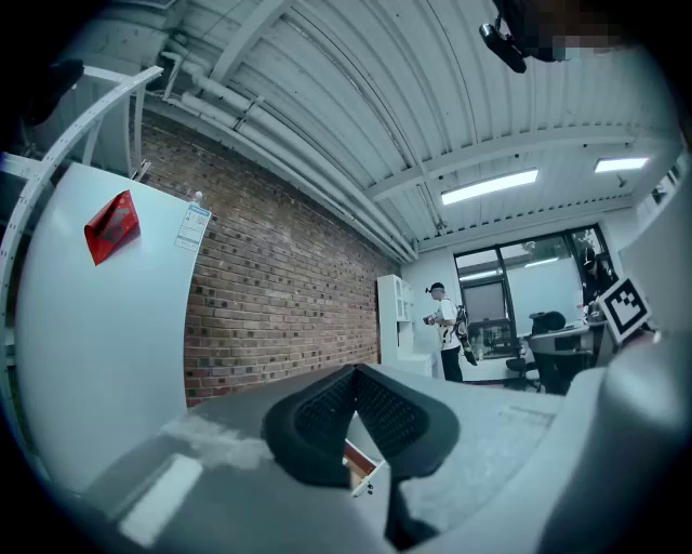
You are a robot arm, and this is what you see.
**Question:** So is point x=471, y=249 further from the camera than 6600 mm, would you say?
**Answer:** no

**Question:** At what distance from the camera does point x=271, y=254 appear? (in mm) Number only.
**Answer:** 1171

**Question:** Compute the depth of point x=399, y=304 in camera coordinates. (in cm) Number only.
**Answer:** 221.2

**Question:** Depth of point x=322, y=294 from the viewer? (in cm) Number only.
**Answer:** 152.3

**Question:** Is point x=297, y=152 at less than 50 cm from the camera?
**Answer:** no

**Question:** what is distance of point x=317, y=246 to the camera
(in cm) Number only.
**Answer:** 157.5

